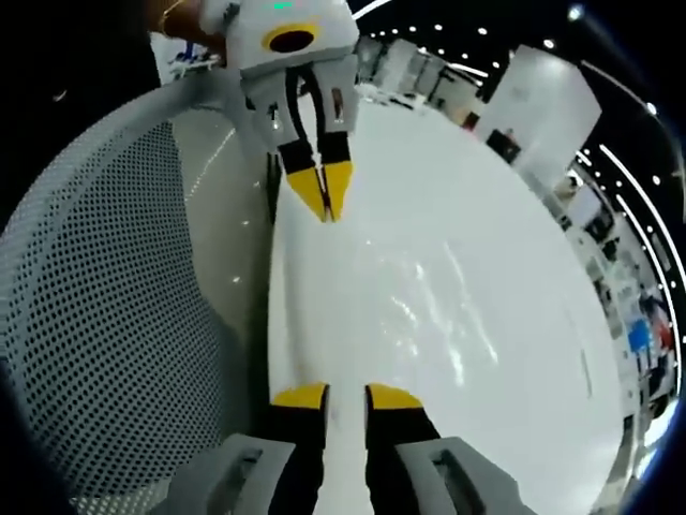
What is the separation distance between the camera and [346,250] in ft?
0.705

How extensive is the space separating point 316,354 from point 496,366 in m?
0.192

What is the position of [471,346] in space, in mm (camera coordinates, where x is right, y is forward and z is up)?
(128, 194, -76)

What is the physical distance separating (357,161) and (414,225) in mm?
137

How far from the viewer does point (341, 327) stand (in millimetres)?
174

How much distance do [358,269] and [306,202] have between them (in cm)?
7.7

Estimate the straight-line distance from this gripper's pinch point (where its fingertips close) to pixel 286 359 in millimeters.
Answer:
57

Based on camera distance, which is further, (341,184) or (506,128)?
(506,128)

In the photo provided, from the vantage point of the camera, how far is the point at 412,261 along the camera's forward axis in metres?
0.230

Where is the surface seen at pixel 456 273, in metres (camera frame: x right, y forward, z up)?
(0.130, 0.240, -0.003)

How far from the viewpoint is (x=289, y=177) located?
6.14 inches

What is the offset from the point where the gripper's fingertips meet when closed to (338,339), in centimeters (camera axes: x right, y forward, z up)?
(-1.6, 4.0, 0.2)

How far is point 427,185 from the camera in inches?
12.95

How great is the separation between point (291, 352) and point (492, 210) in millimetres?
429

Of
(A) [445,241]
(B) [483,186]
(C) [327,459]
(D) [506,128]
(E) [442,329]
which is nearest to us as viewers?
(C) [327,459]

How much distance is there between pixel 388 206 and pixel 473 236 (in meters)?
0.139

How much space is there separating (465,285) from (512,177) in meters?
0.703

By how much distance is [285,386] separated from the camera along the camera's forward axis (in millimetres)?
139

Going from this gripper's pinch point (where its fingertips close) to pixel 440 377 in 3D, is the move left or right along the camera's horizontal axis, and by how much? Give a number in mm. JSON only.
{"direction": "right", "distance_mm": 73}

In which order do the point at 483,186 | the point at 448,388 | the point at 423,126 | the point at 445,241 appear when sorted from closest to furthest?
the point at 448,388 < the point at 445,241 < the point at 483,186 < the point at 423,126

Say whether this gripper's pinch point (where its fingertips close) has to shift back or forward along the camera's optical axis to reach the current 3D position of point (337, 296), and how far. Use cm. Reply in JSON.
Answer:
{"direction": "forward", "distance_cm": 5.9}

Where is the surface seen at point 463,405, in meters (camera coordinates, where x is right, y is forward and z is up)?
(0.109, 0.159, -0.123)

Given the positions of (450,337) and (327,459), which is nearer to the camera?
(327,459)

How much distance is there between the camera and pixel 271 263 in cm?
18.7

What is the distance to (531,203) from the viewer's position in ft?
1.718

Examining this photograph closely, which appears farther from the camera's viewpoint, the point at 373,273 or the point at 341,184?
the point at 373,273

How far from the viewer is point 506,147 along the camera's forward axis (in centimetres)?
151.9
